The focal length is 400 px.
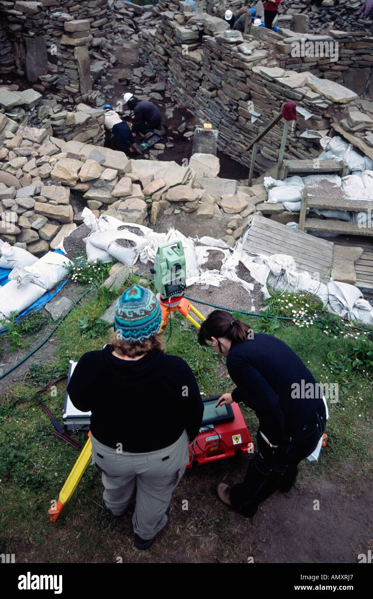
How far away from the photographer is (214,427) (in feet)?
9.28

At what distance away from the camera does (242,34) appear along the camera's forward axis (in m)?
8.85

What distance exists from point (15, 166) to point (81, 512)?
4607 millimetres

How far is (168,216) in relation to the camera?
555 cm

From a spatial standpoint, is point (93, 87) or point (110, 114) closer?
point (110, 114)

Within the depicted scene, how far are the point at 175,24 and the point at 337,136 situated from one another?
586cm

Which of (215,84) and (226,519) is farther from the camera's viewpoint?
(215,84)

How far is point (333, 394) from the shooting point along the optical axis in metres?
3.43

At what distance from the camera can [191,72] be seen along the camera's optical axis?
382 inches

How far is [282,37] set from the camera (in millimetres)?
8017

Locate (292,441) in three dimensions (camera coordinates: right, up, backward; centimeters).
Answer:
(59, -79, -222)

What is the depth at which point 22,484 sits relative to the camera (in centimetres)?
279

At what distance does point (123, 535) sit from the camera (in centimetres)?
260

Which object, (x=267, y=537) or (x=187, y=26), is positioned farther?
(x=187, y=26)

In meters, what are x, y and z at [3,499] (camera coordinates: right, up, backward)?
(-1.25, -1.36, -2.72)

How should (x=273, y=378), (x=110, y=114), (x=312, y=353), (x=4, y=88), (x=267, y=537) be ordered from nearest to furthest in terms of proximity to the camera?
(x=273, y=378), (x=267, y=537), (x=312, y=353), (x=4, y=88), (x=110, y=114)

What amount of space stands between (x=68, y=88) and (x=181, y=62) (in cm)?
290

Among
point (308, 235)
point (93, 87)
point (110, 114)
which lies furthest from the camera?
point (93, 87)

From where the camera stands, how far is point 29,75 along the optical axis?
29.7ft

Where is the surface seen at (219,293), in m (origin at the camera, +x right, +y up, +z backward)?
(0.35, 0.06, -4.28)

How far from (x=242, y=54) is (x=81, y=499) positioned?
8.25m

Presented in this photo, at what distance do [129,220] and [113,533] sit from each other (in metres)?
3.56

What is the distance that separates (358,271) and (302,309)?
1.27m
